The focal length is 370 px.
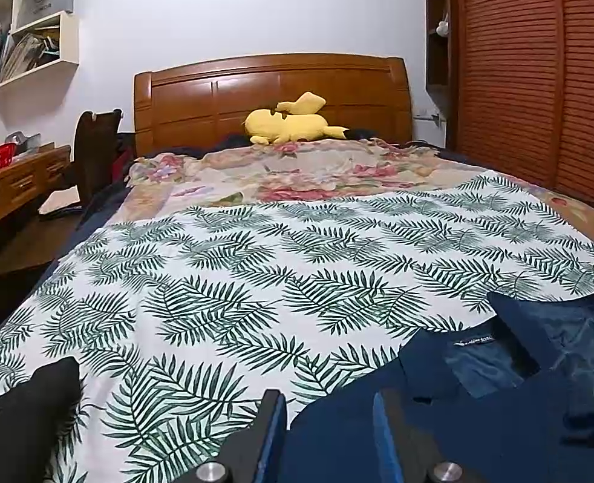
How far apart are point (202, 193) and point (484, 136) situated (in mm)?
1208

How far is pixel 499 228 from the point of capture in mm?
730

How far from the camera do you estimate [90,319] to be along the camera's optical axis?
0.495 meters

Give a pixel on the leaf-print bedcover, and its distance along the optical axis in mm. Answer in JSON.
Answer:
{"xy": [276, 266], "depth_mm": 616}

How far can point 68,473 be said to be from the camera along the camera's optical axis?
0.233 metres

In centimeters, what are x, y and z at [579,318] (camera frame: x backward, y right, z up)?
(-36.7, 36.0, -8.3)

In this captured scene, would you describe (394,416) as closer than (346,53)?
Yes

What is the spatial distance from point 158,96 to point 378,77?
3.816 feet

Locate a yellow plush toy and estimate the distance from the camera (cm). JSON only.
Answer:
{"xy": [294, 124], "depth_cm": 169.0}

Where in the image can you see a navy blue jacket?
[457,448]

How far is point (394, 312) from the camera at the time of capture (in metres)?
0.468

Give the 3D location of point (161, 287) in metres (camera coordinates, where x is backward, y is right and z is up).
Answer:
(-0.552, -0.213, -0.066)

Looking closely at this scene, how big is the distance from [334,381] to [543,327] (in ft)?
0.875

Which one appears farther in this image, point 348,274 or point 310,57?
point 310,57

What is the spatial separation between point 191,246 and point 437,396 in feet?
1.879

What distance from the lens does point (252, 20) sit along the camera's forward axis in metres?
1.751

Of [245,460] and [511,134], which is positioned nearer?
[245,460]

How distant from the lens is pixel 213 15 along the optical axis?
170.3cm

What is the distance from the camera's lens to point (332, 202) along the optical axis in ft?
3.148

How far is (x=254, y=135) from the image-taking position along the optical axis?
5.462 feet
